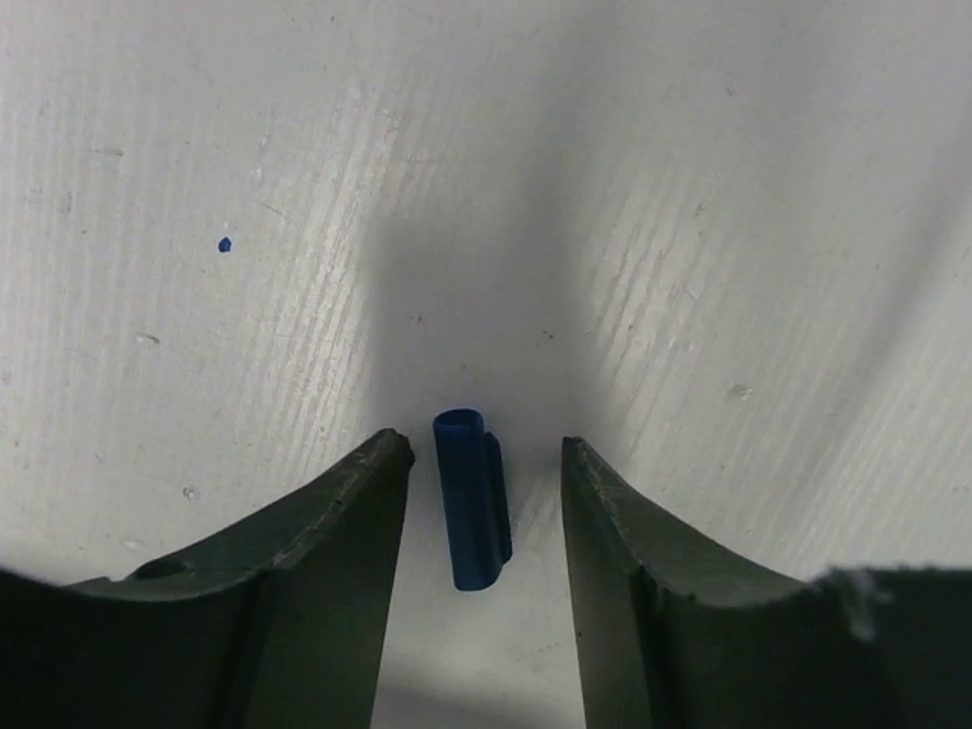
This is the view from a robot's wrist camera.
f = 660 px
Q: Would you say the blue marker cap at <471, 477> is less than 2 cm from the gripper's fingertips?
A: yep
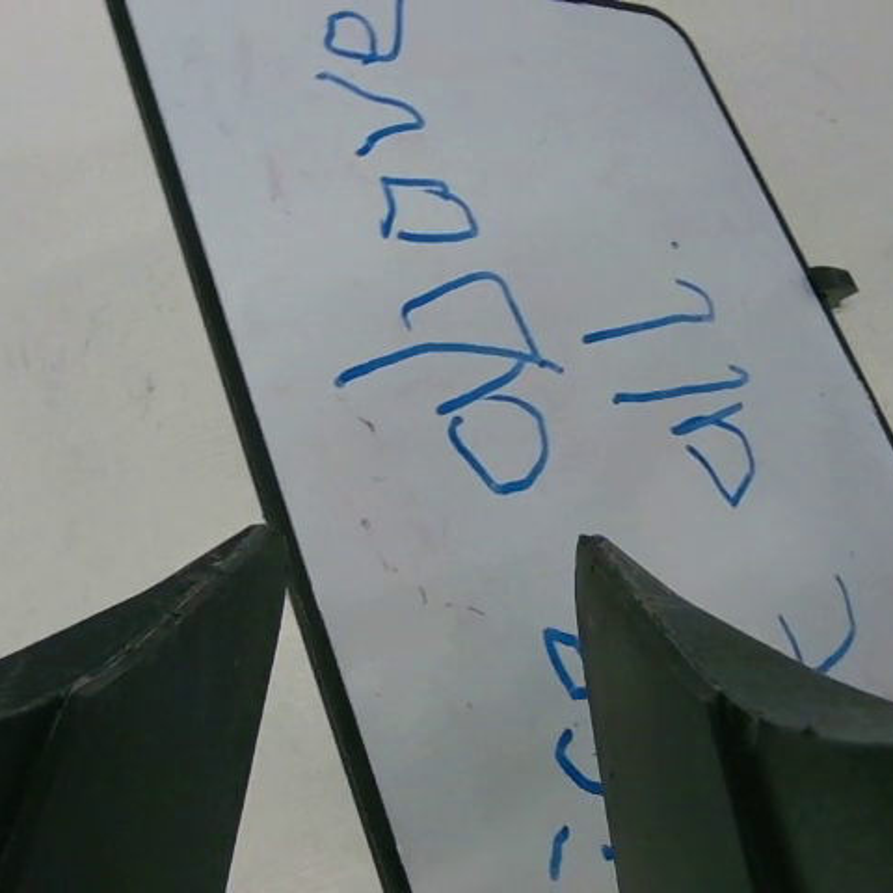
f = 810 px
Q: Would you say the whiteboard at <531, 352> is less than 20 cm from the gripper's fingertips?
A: yep
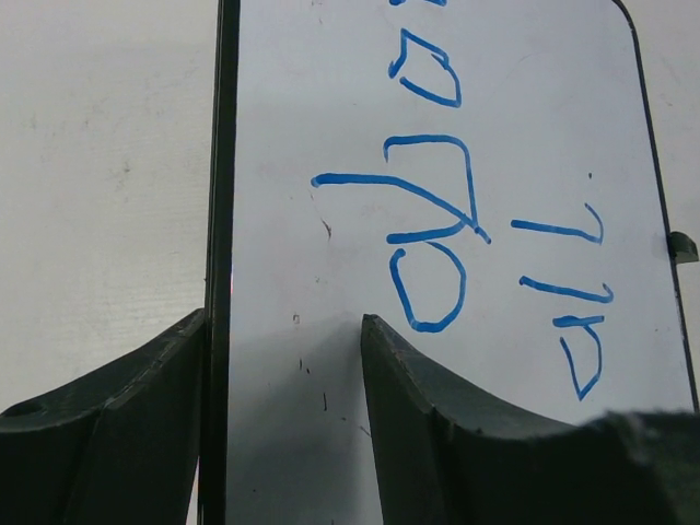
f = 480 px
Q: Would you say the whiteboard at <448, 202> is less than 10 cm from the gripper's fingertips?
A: yep
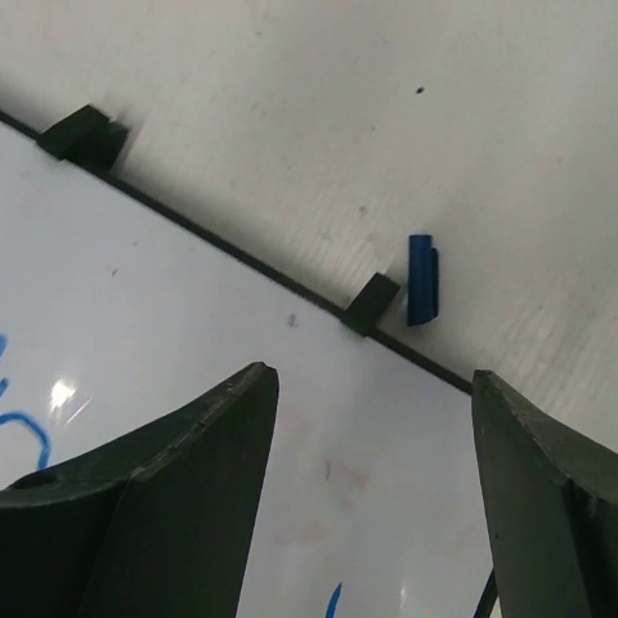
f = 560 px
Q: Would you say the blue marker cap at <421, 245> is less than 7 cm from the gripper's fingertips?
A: nope
